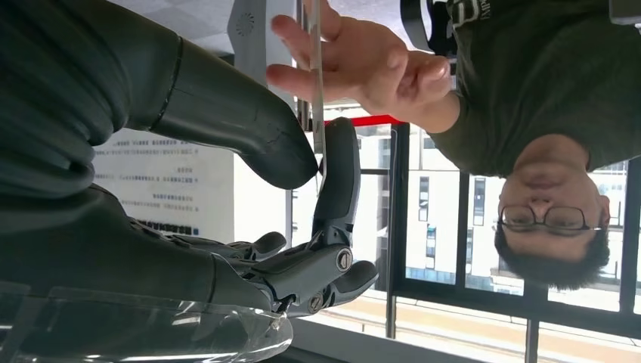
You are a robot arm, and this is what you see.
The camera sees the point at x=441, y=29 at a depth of 112.9 centimeters.
